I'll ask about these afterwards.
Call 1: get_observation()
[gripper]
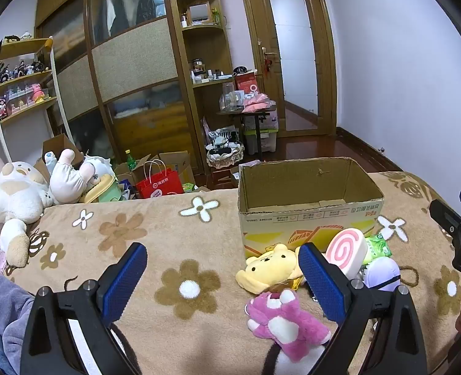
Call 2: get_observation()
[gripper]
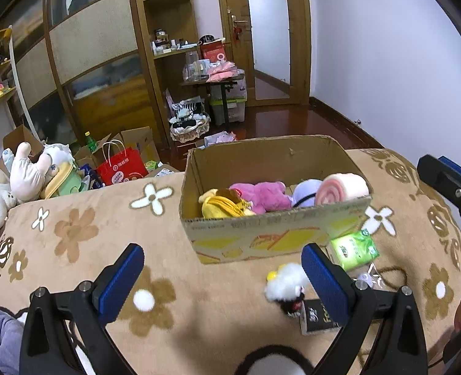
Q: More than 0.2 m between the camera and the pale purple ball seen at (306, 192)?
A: Yes
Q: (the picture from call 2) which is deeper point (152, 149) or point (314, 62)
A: point (314, 62)
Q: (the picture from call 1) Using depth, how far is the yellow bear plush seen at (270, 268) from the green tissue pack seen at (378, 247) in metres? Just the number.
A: 0.202
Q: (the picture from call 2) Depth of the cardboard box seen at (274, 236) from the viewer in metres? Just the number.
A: 0.219
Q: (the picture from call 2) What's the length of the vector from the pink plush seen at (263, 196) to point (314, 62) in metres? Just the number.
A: 2.057
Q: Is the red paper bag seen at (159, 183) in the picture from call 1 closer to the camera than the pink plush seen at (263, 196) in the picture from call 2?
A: No
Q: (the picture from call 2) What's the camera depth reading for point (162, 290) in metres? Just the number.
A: 0.231
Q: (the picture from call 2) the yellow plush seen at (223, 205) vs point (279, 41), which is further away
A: point (279, 41)
